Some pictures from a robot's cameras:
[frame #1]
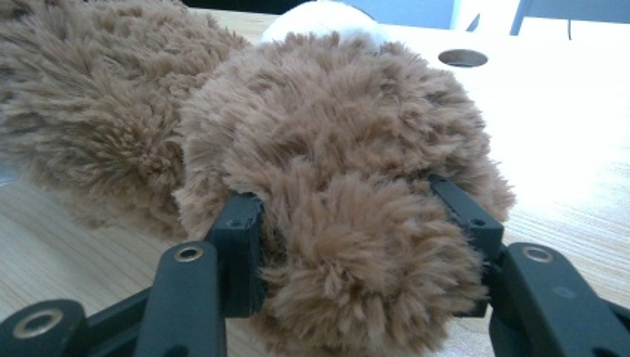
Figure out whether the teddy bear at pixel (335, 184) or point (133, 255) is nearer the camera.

The teddy bear at pixel (335, 184).

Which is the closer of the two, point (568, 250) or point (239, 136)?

Point (239, 136).

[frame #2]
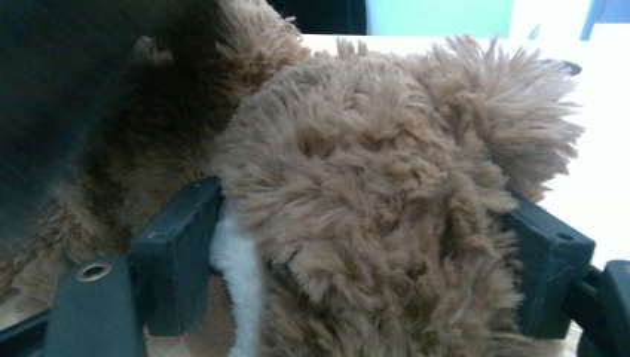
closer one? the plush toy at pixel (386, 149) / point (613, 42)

The plush toy at pixel (386, 149).

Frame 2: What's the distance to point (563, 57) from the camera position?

Approx. 33.2 centimetres.

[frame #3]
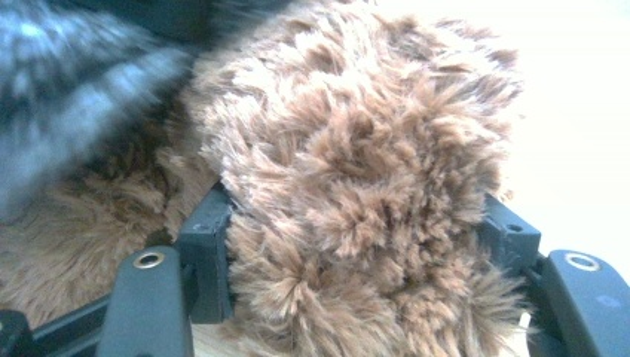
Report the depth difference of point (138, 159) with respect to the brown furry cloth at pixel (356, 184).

Approx. 2.4 centimetres.

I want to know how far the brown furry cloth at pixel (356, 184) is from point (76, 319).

Approx. 6.3 centimetres.

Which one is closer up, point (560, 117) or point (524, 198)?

Point (524, 198).

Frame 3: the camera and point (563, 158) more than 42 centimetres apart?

No.

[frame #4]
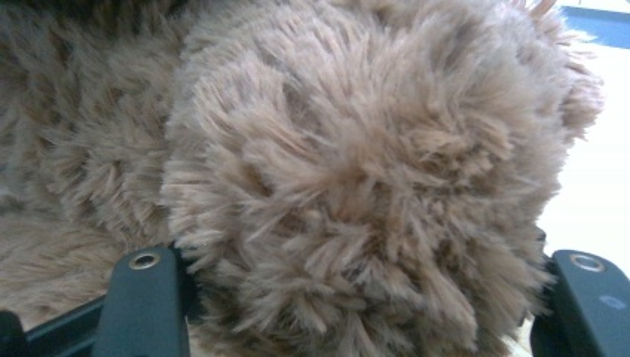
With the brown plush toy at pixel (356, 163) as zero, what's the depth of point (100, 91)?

Approx. 4.5 centimetres.

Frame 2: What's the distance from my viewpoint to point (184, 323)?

Approx. 7.2 centimetres.

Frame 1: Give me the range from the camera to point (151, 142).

Approx. 14.0 centimetres.

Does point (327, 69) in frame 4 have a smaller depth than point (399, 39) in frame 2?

Yes.

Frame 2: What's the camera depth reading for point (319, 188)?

Approx. 7.8 centimetres.

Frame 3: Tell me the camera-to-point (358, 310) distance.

Approx. 7.2 centimetres.

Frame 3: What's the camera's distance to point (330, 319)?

Approx. 7.1 centimetres.

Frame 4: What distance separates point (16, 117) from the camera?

Approx. 11.9 centimetres.

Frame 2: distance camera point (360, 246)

Approx. 7.2 centimetres.

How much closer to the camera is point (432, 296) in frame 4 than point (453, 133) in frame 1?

2.5 centimetres.

